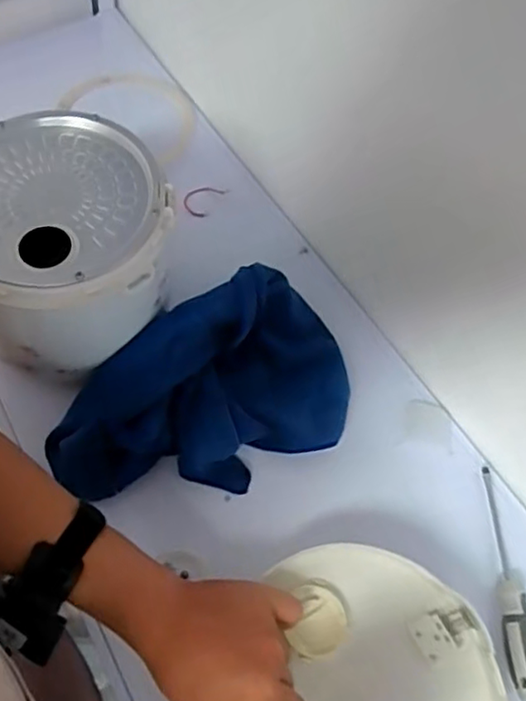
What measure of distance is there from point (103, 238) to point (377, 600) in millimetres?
365

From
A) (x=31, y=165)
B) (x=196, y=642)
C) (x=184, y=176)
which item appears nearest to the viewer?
(x=196, y=642)

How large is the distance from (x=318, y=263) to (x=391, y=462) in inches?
9.44

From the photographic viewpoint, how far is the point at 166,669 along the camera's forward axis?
448mm

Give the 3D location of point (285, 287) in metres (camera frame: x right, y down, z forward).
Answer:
(0.020, -0.066, 0.631)

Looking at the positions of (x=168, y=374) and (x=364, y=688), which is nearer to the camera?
(x=364, y=688)

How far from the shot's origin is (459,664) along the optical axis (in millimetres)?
520

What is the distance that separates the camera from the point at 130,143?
1.721ft

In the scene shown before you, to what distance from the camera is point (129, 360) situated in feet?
1.86

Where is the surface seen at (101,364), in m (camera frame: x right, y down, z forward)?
(-0.154, 0.012, 0.570)

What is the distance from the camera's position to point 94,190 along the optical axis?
1.653ft

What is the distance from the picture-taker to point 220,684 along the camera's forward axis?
44.5 cm

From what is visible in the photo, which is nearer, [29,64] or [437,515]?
[437,515]

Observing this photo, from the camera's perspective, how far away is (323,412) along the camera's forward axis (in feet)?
2.02

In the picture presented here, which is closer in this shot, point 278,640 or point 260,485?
point 278,640

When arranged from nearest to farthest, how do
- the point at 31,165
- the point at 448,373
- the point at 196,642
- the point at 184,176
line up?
the point at 196,642 < the point at 31,165 < the point at 448,373 < the point at 184,176

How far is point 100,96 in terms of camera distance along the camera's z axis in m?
0.79

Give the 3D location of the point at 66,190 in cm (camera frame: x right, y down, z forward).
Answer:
(-17.0, -13.8, 50.2)

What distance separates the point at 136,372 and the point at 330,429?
7.56 inches

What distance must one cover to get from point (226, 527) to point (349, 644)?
13.7cm

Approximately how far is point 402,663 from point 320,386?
234 mm

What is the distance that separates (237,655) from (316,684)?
10.8cm

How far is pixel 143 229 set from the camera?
0.48 meters
